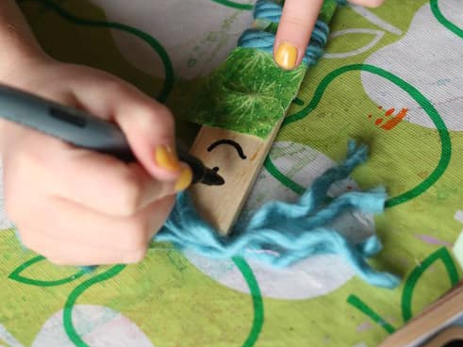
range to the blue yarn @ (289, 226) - 51.5cm.
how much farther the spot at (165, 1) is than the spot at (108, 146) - 12.6cm.
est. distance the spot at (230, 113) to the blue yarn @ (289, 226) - 6.3cm.
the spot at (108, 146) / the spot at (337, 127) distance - 11.0cm.
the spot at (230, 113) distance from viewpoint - 55.4cm.
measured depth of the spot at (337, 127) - 54.9cm.
